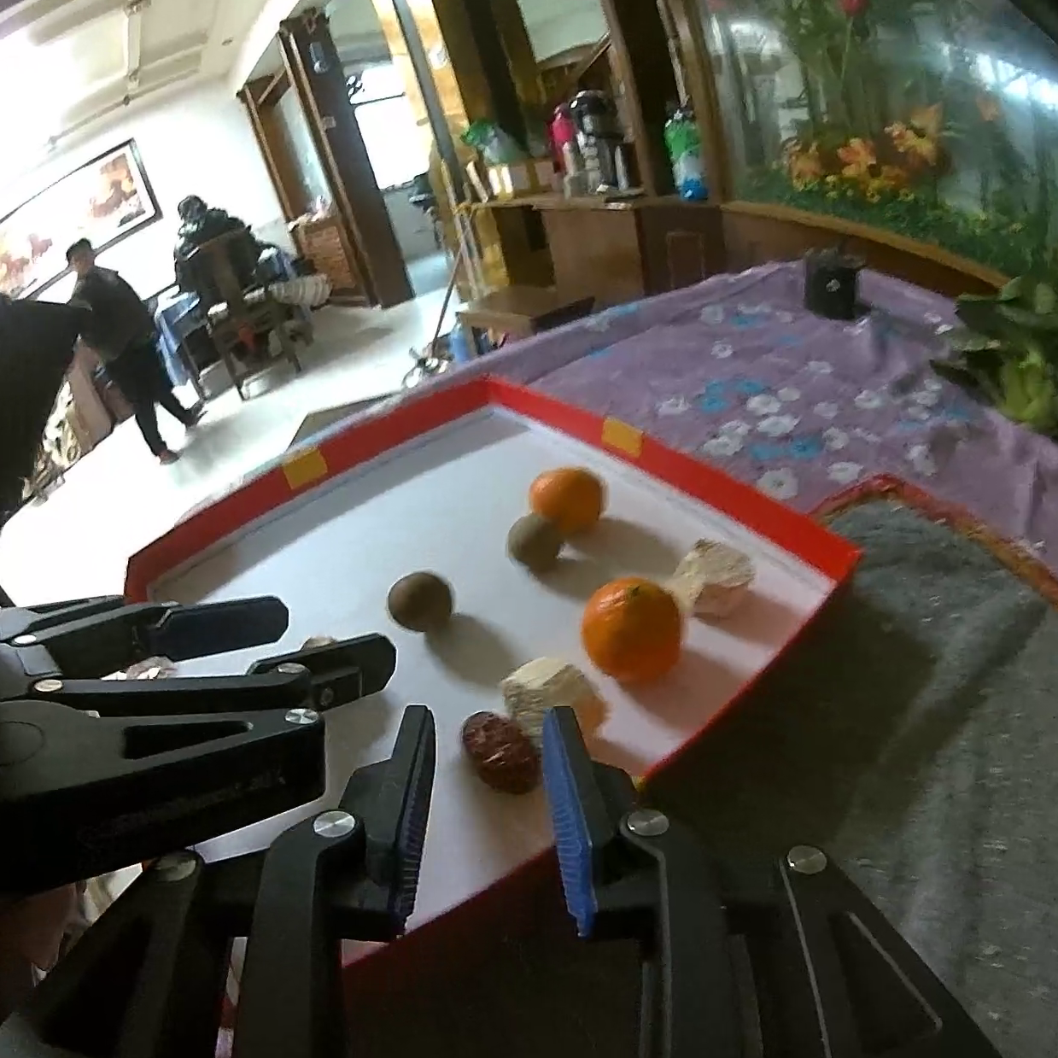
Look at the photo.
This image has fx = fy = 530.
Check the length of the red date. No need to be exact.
Roughly 1 inch
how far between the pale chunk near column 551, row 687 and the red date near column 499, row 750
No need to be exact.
Roughly 1 inch
